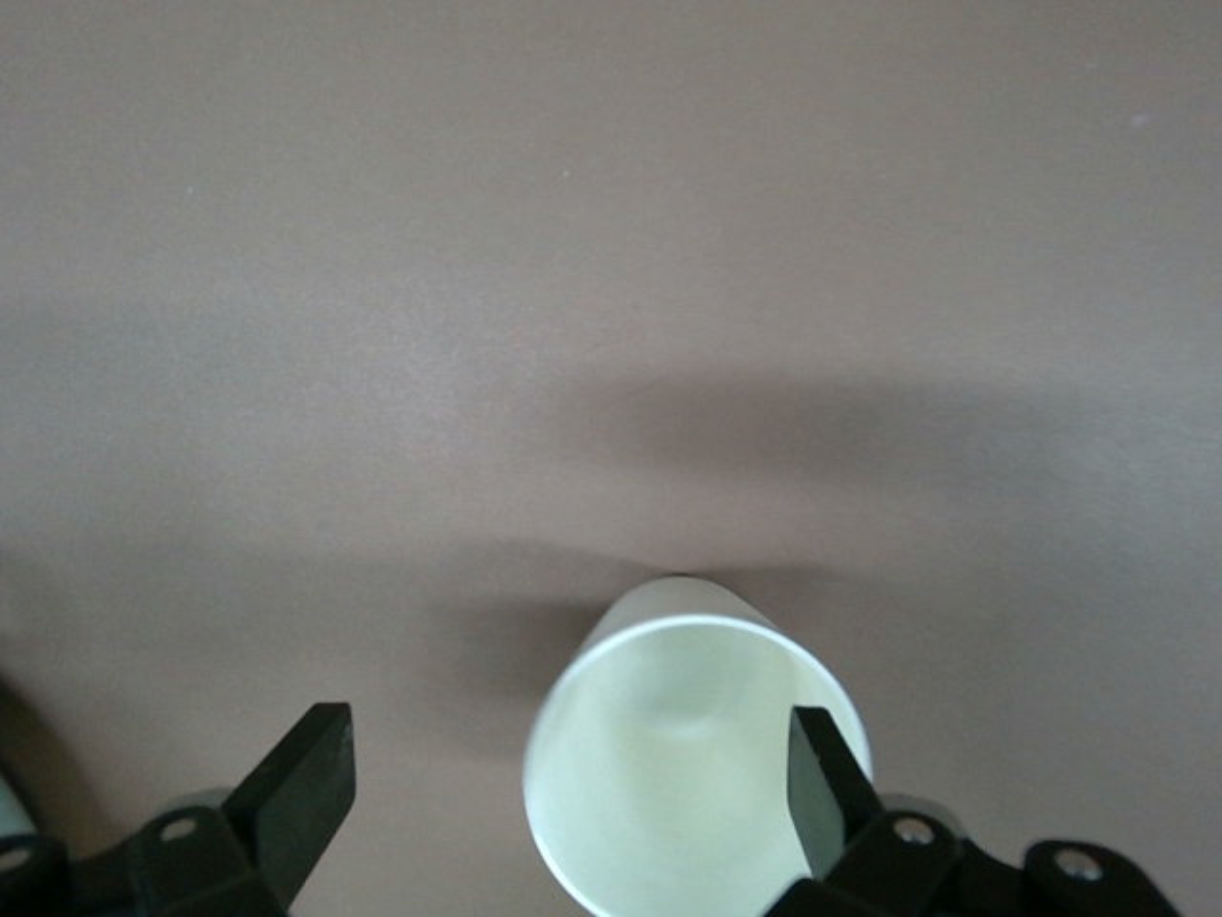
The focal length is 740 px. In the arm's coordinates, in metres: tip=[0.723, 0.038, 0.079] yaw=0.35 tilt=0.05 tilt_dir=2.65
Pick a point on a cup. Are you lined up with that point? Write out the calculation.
Cup: at (673, 826)
Where the gripper would land: (595, 641)
Offset right in the picture: about 0.023 m
Offset up in the picture: about -0.038 m
Picture right, in the arm's axes = (cos(yaw), sin(yaw)) = (cos(0.35), sin(0.35)) = (0.939, 0.343)
Picture up, in the arm's axes = (-sin(yaw), cos(yaw)) = (-0.343, 0.939)
Move = offset right * picture right + offset up * picture up = 0.023 * (0.939, 0.343) + (-0.038) * (-0.343, 0.939) = (0.035, -0.028) m
Target = tip + move = (0.723, 0.038) + (0.035, -0.028) = (0.758, 0.010) m
Length of the move = sqrt(0.035^2 + (-0.028)^2) = 0.045 m
Lined up (within 0.02 m)? 0.045 >= 0.02, so no
